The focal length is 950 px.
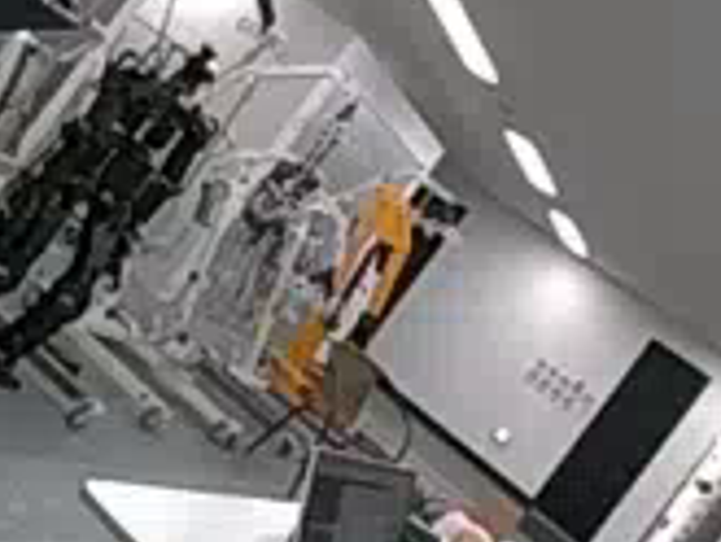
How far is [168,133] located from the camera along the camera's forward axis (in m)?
3.41

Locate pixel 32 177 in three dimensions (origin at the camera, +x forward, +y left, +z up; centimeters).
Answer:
(328.2, 109.8, 31.6)

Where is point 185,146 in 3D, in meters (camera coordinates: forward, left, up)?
(3.490, 0.624, 0.450)

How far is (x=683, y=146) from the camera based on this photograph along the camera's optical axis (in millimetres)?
5246

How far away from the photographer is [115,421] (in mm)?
3938

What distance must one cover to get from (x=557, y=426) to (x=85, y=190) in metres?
6.17

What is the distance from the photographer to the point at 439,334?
8885mm

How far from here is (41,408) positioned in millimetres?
3538

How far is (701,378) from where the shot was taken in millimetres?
8511

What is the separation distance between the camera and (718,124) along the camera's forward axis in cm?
463.4

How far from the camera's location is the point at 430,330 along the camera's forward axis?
29.203 feet

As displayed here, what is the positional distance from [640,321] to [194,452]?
5572 millimetres

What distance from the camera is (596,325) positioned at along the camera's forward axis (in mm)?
8739

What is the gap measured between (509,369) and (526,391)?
0.26m

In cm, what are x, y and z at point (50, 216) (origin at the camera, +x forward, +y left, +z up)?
(331.1, 104.9, 18.5)
